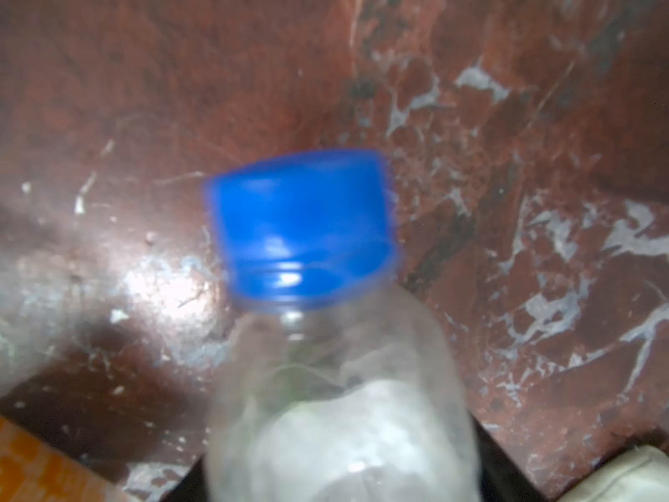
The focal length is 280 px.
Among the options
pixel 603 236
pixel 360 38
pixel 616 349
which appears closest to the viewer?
pixel 360 38

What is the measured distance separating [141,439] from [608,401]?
0.620ft

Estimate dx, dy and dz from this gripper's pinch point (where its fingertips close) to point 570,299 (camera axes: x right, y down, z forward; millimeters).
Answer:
(81, -35, 2)

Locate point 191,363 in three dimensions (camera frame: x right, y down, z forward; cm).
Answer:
(-4.2, 3.2, 8.7)

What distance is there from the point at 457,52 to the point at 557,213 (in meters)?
0.055

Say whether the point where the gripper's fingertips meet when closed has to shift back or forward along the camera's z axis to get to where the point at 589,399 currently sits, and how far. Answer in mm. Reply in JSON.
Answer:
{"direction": "forward", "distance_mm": 24}

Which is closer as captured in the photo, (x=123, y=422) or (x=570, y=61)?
(x=570, y=61)

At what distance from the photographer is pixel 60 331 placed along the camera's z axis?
7.8cm

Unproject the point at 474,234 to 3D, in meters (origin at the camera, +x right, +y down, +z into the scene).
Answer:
(0.042, -0.004, 0.083)

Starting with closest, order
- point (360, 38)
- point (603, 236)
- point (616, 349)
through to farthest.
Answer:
1. point (360, 38)
2. point (603, 236)
3. point (616, 349)

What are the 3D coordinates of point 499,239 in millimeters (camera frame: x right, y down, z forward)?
(51, -3, 84)

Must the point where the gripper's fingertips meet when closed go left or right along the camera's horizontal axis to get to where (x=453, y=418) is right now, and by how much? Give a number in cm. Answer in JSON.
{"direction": "right", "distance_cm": 2.4}

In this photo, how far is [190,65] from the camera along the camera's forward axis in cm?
6.1

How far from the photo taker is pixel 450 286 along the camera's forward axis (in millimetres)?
88

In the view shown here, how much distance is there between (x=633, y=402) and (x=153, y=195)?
0.677ft

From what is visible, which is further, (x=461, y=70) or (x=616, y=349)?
(x=616, y=349)

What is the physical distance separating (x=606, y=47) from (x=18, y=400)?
181 mm

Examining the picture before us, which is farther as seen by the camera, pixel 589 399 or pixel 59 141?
pixel 589 399

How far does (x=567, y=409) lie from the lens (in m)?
0.119

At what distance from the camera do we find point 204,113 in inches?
2.54

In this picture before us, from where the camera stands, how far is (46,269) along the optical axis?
73mm

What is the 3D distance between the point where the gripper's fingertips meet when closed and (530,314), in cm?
7.2

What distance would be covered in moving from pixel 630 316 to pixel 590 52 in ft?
0.309

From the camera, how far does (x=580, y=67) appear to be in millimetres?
69

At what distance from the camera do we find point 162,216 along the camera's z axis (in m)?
0.071

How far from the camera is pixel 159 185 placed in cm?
6.9

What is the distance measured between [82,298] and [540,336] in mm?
145
